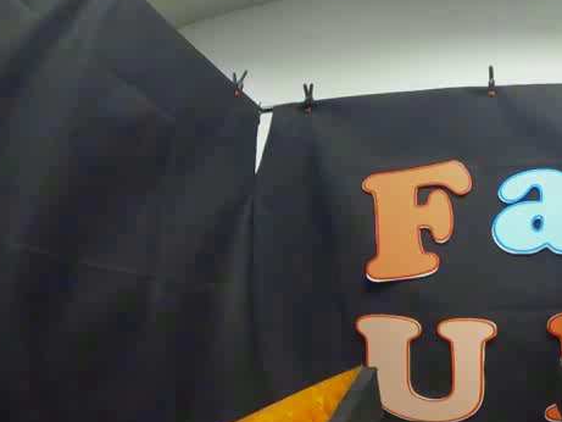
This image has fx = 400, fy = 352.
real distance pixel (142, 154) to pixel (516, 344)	38 in.
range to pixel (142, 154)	33 in.
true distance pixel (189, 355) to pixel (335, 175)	27 in.
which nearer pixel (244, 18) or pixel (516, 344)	Pixel (516, 344).
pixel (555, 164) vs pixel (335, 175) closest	Pixel (555, 164).
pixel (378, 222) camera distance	40 in.
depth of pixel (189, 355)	33 in.
